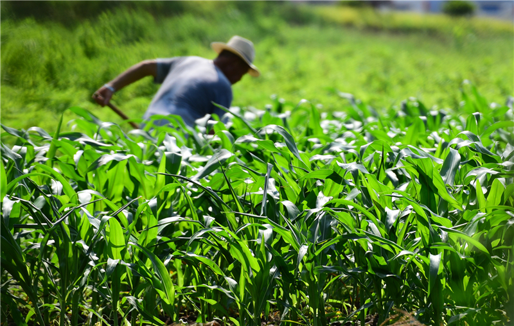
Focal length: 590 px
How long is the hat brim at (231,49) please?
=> My estimate is 1.2 ft.
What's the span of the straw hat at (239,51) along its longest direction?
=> I'd say 1.1 ft.
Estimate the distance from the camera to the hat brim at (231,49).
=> 11.5 ft.
